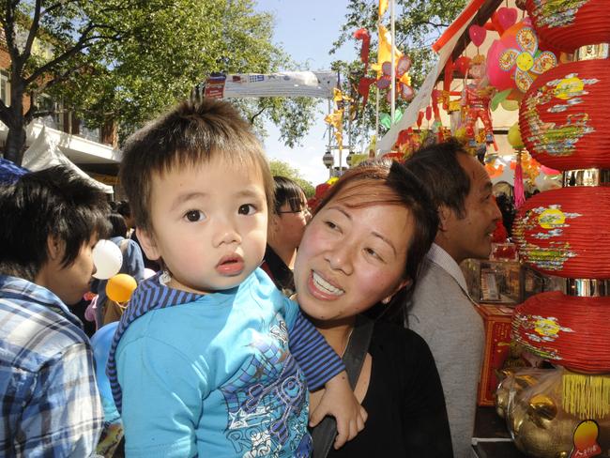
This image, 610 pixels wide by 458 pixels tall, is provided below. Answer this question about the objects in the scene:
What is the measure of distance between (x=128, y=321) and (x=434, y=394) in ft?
3.44

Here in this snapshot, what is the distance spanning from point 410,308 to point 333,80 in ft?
38.5

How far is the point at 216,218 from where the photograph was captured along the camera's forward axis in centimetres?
120

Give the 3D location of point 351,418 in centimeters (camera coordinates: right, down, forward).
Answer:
(14, 57, 138)

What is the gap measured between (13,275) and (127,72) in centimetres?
1321

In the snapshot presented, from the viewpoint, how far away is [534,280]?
3.16 m

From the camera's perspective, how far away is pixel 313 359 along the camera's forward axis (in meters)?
1.45

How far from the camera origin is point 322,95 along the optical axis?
41.6 ft

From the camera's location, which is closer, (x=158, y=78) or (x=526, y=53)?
(x=526, y=53)

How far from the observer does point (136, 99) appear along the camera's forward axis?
14055 mm

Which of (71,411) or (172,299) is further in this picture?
(71,411)

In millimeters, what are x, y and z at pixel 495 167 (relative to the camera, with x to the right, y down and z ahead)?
(2840, -914, 6809)

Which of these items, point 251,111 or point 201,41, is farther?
point 251,111

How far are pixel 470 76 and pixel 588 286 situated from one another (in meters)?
3.46

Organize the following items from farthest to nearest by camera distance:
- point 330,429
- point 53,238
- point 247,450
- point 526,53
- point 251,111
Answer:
point 251,111 → point 526,53 → point 53,238 → point 330,429 → point 247,450

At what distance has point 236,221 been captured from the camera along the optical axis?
1229mm

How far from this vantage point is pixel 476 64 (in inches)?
155

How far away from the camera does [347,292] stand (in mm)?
1471

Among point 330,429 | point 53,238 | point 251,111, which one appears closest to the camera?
point 330,429

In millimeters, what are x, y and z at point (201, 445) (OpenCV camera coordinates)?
(-259, 540, 1143)

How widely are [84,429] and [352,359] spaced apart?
880 mm

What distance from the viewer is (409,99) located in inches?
269

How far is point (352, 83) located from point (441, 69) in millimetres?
12523
